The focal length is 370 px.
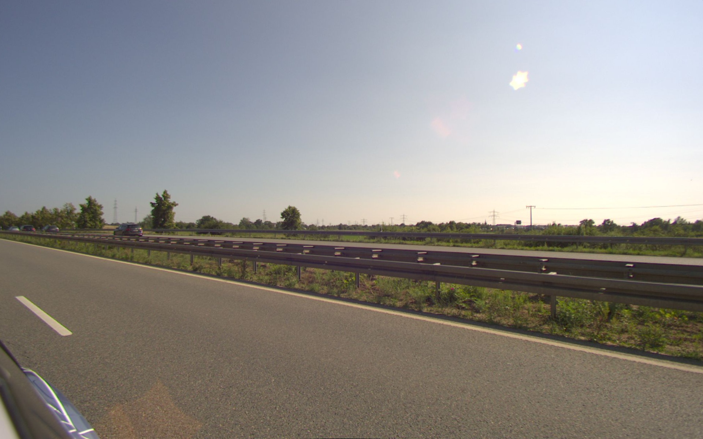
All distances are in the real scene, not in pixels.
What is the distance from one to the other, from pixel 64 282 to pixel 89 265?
5056 millimetres

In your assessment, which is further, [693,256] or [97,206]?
[97,206]

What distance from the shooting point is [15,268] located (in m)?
12.9

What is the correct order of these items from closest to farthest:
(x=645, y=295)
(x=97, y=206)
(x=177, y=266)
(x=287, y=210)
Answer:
(x=645, y=295) → (x=177, y=266) → (x=287, y=210) → (x=97, y=206)

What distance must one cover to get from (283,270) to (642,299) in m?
8.07

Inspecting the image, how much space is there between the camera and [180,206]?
5885cm

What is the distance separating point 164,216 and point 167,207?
57.9 inches

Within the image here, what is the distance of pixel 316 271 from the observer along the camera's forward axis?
1011 cm

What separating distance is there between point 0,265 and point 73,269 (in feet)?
13.1

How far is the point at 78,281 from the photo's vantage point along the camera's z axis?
32.0ft

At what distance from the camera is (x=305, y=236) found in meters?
30.9

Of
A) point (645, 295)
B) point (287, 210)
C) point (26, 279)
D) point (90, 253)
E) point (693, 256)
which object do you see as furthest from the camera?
point (287, 210)

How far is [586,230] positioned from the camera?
2176cm

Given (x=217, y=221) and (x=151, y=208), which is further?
(x=151, y=208)

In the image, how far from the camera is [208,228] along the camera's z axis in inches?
1868

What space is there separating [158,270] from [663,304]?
1264cm

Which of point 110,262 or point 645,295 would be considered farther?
point 110,262

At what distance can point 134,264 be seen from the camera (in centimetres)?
1410

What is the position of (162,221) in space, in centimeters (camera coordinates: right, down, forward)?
(-2890, 53, 5745)

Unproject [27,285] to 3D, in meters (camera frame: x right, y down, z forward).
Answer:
(-7.91, 1.62, 9.07)

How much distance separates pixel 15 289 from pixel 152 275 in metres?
3.09

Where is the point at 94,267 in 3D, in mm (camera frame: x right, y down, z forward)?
(-8939, 1722, 12997)

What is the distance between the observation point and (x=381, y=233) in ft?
102
